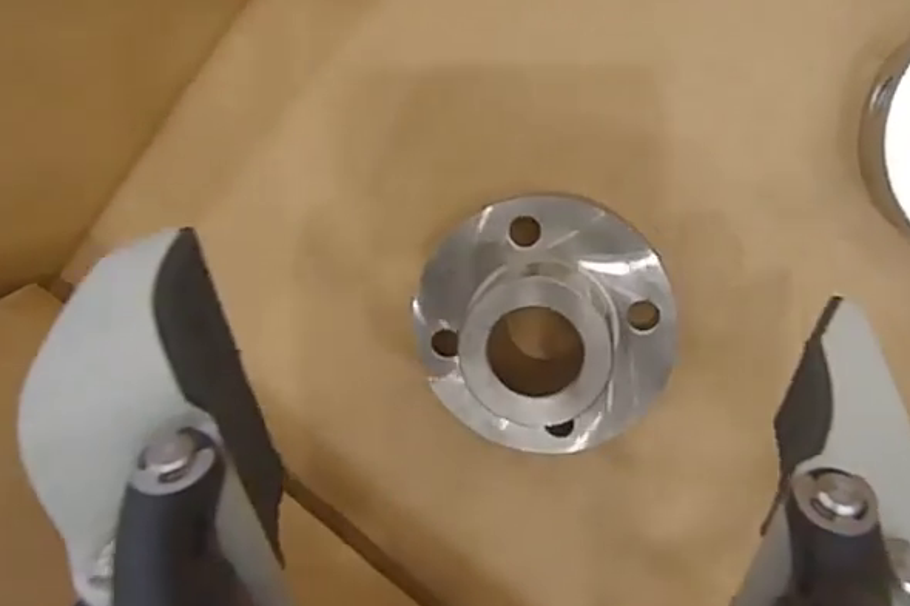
**Question:** How far back from the lens is the round metal flanged hub at (x=540, y=307)?
**Answer:** 157 mm

**Question:** Planning a pinch grasp on the round metal flanged hub at (x=540, y=307): how wide is it?
**Answer:** 54 mm

